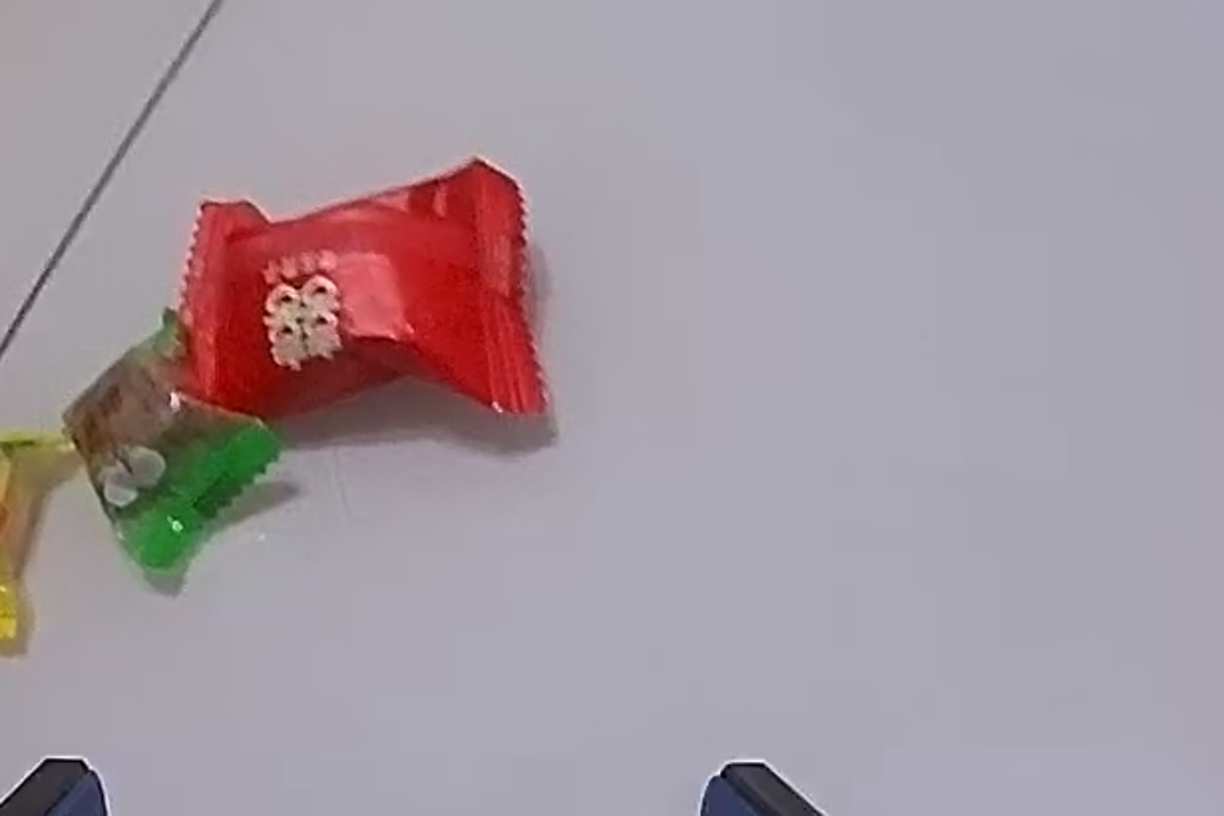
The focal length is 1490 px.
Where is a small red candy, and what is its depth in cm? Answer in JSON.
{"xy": [401, 285], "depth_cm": 24.0}
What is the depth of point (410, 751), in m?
0.215
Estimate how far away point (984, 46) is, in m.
0.271
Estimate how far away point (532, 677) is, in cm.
21.7
